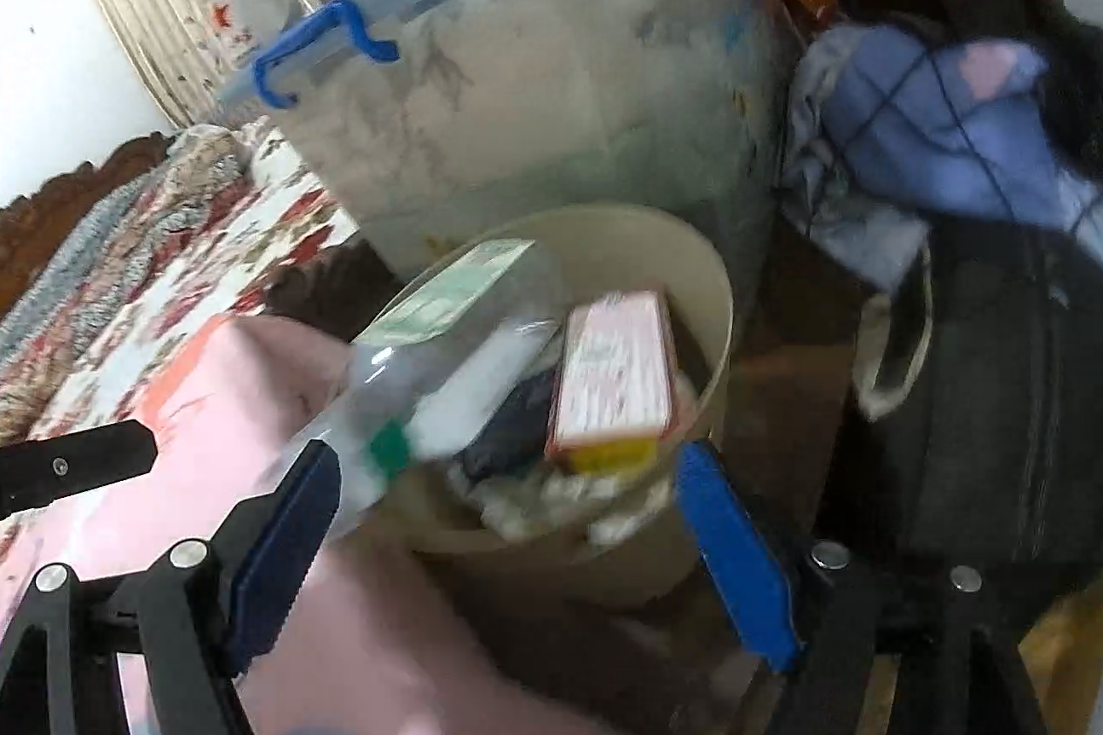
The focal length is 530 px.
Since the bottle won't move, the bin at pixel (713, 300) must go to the left in the image to meet it.
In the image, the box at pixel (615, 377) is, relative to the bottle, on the right.
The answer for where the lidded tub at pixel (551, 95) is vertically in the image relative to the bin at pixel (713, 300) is up.
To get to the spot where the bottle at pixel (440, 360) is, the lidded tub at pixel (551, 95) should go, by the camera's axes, 2 in left, 6 in down and 2 in back.
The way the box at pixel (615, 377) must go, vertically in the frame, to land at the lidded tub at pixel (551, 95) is up.
